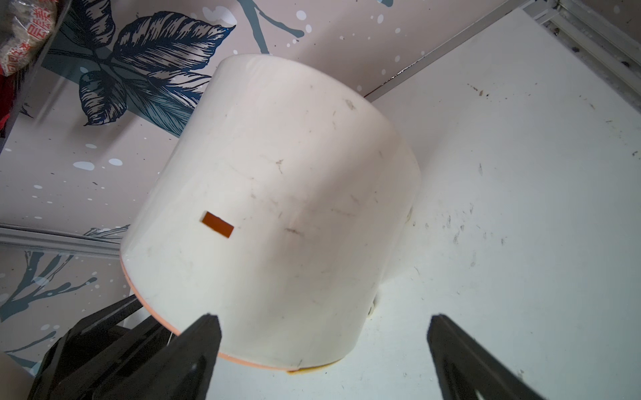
the white holder cup depth along approach from the jaw tips ... 6.9 centimetres.
left or right from the gripper to the white holder cup ... Left.
